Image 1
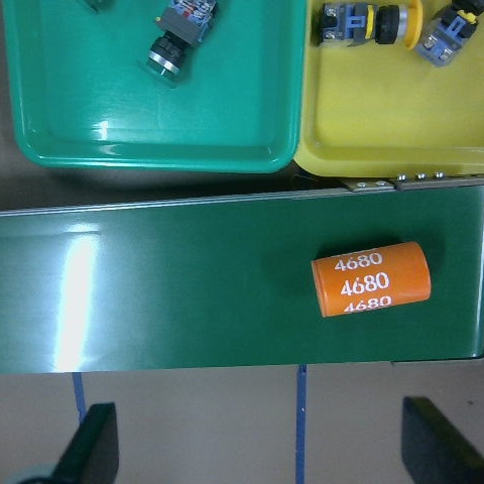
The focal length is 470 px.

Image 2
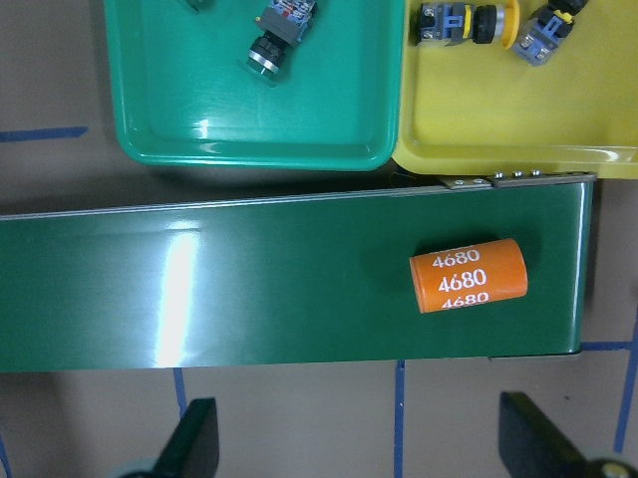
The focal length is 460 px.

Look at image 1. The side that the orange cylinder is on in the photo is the right.
